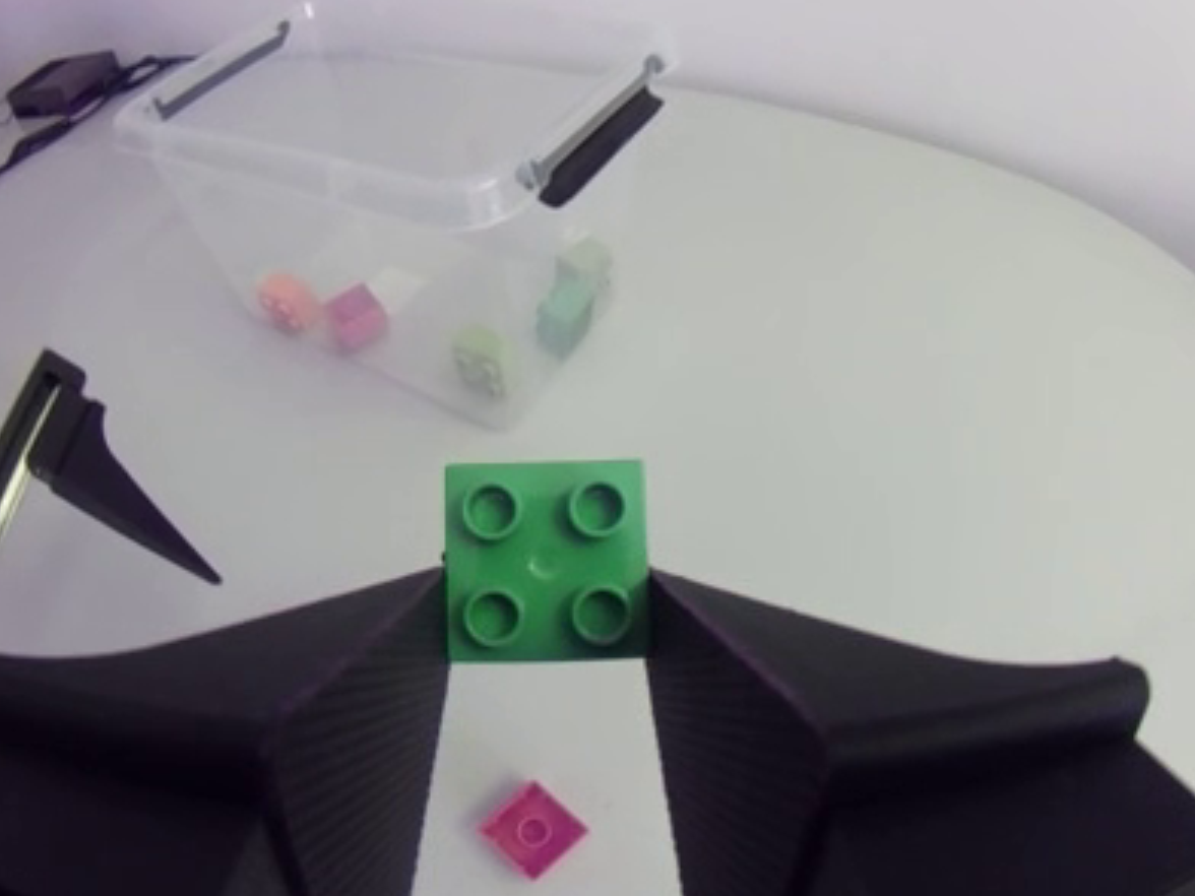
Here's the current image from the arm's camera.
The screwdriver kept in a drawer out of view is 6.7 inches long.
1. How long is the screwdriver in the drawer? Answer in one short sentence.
The screwdriver is 6.7 inches long.
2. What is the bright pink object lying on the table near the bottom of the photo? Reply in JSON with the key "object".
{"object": "toy building brick"}
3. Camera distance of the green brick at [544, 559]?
4.3 inches
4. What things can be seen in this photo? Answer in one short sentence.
There are toy bricks, a clear bin, black gripper fingers and a dark device with cables on a pale table.
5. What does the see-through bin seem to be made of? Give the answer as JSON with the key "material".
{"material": "plastic"}
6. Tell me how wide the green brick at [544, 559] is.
1.3 inches
